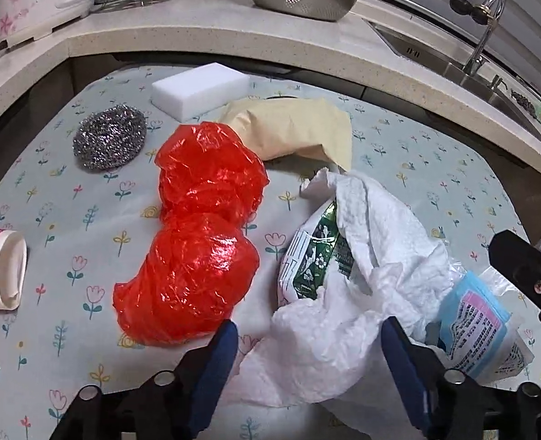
<question>How far is the white sponge at pixel (198,87) located from point (162,116)? Round it.</question>
<answer>~5 cm</answer>
<question>How far is the yellow cloth at pixel (297,132) located from the steel scourer at pixel (109,135)? Round it.</question>
<answer>~17 cm</answer>
<question>How far is the green-and-white wrapper at pixel (316,252) located from the red plastic bag at pixel (201,235)? Round it.</question>
<answer>~8 cm</answer>
